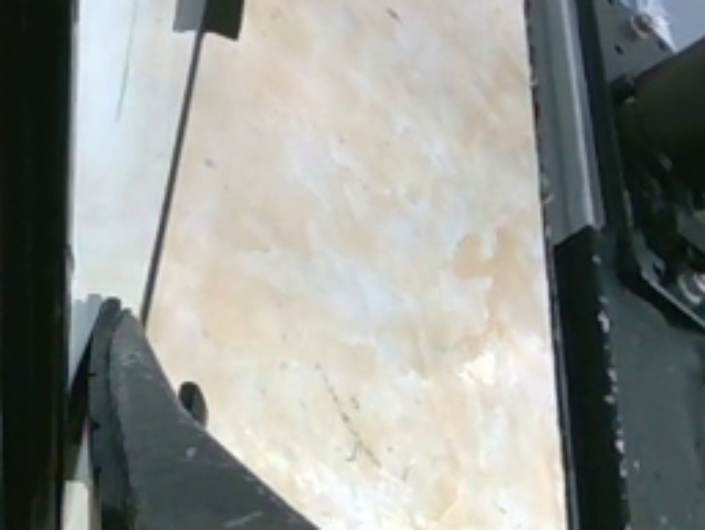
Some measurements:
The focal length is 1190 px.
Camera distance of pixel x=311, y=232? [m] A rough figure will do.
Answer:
0.36
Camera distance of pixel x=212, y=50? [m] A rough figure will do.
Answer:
0.37
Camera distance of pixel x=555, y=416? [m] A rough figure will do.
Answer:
0.42
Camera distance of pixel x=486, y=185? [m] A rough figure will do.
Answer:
0.46
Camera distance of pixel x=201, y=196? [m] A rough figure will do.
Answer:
0.33
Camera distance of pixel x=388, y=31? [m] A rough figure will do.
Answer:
0.46
